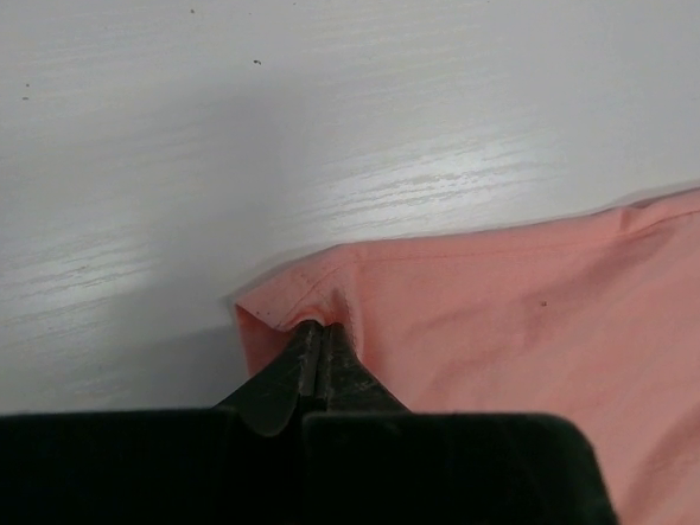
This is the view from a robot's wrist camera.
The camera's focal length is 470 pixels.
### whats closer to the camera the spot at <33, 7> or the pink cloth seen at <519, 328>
spot at <33, 7>

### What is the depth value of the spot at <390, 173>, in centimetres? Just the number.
15.3

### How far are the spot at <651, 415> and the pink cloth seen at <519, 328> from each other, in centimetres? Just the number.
8.2

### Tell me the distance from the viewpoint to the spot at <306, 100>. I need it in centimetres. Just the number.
14.3

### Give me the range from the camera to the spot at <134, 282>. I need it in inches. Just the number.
5.2

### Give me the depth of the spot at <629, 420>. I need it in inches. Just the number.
7.6

